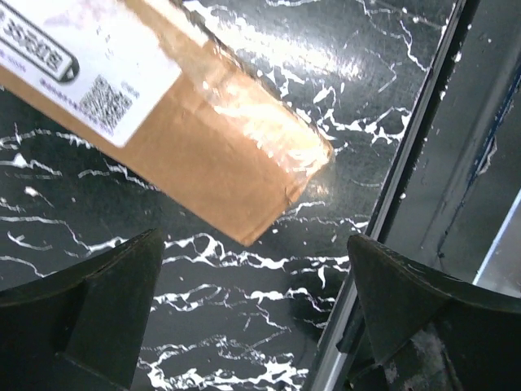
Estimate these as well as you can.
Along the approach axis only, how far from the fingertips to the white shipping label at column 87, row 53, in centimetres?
Looks like 4.4 cm.

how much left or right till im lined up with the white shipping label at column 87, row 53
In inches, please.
Something like 2.7 in to the left.

